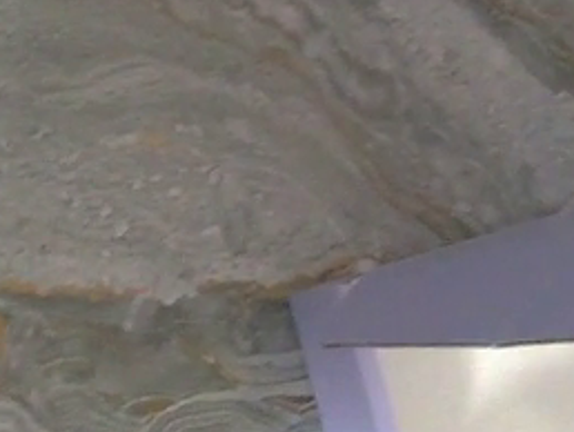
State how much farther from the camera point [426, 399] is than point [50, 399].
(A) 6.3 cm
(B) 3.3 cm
(A)
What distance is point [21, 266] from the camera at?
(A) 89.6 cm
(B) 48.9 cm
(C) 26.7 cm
(C)
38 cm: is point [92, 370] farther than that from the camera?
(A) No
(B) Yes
(A)
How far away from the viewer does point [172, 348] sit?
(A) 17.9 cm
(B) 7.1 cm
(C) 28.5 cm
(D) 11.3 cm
(C)
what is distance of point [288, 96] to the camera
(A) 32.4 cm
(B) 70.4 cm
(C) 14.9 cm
(A)
